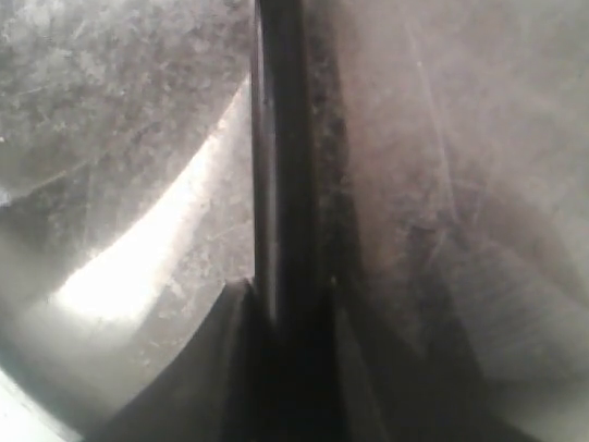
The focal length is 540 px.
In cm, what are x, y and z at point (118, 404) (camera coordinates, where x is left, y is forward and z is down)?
(4.1, 12.7, 4.3)

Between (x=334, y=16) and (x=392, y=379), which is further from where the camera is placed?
(x=334, y=16)

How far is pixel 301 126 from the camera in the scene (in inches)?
4.39

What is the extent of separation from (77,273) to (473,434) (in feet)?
0.325

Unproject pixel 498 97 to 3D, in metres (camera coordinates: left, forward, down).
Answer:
(-0.041, 0.111, -0.025)

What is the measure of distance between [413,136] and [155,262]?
0.215ft

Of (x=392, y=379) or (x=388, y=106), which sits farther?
(x=388, y=106)

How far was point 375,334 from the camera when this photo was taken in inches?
3.84

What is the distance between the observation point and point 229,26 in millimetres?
120

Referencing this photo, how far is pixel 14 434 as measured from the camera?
0.485ft

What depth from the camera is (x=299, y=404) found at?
0.330 ft

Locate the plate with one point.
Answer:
(95, 130)

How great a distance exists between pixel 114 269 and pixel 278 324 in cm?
4.8

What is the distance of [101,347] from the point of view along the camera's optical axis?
0.130 meters

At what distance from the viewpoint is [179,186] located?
12.5 centimetres

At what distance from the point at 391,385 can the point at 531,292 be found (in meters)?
0.044

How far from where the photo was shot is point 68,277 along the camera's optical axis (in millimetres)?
132

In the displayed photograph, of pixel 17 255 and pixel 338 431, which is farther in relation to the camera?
pixel 17 255
